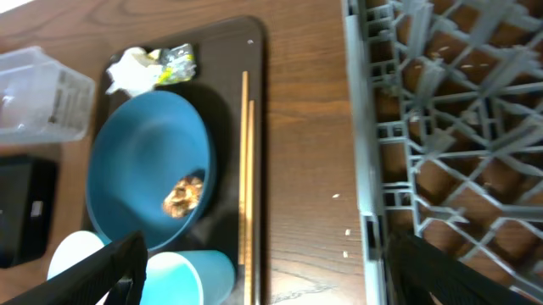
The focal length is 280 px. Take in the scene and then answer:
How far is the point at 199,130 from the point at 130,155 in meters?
0.13

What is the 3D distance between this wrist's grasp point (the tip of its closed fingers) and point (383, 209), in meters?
0.19

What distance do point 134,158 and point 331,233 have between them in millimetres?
299

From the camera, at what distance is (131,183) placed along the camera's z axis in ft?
1.32

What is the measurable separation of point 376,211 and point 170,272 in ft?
0.69

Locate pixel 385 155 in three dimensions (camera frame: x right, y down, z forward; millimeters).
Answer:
(118, 4, 277)

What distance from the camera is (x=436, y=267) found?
75mm

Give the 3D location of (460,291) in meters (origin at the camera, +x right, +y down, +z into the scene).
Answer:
(0.047, 0.035, 0.067)

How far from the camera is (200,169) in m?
0.36

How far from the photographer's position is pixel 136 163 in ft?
1.33

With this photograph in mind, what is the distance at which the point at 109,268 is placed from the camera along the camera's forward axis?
0.08 m

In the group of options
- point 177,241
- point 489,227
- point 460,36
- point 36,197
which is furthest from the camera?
point 36,197

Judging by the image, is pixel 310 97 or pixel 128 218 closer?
pixel 310 97

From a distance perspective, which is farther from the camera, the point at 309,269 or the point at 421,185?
the point at 309,269

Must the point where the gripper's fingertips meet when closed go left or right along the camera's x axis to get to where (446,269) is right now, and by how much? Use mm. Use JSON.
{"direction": "right", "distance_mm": 47}

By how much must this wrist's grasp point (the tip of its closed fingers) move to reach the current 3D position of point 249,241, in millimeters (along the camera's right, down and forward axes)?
(-22, 69, 220)

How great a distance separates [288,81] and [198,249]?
0.24 metres

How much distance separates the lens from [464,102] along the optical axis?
0.834ft

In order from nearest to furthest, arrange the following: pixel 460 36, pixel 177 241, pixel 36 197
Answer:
1. pixel 460 36
2. pixel 177 241
3. pixel 36 197

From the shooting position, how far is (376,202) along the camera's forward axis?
8.25 inches

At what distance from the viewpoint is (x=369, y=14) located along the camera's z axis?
0.30 metres

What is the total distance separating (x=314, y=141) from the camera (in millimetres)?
317

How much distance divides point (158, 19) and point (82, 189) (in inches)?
12.21

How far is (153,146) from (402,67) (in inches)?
13.29

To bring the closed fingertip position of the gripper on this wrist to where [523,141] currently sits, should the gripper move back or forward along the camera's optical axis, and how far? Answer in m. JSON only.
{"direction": "forward", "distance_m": 0.100}

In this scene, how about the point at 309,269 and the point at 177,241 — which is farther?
the point at 177,241

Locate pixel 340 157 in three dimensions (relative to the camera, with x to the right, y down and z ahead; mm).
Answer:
(79, 7, 302)
